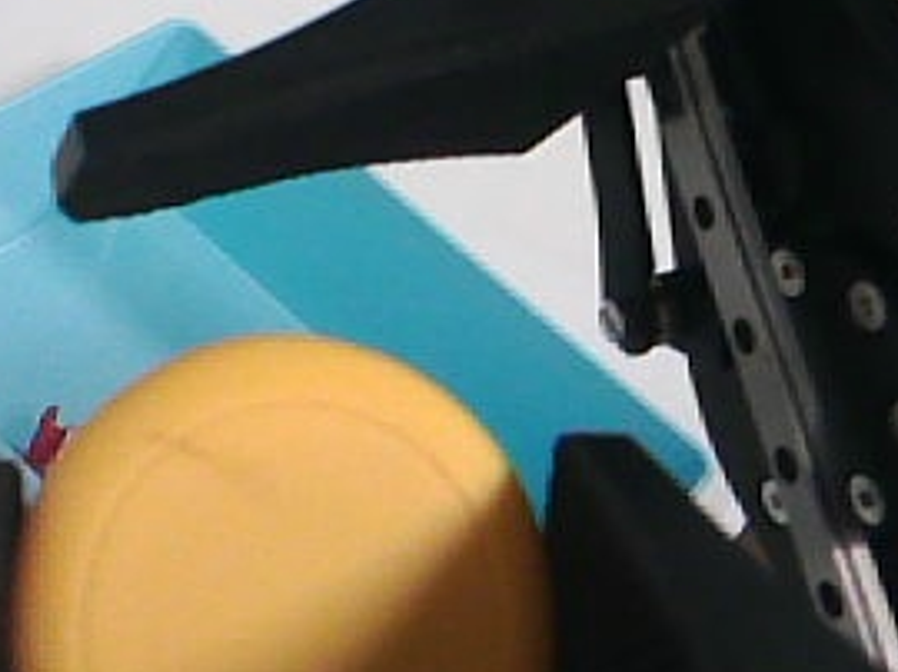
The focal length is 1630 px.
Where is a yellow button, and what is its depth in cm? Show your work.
Position in the image: (281, 620)
Endpoints: (14, 628), (547, 628)
Span in pixels = 547 - 14 = 533 px
Physical span ≈ 3.5 cm
Depth = focal length × physical span / span in pixels = 1630 × 3.5 / 533 = 10.7 cm
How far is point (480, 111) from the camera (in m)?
0.182
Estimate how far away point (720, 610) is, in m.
0.092
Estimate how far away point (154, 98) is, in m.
0.162
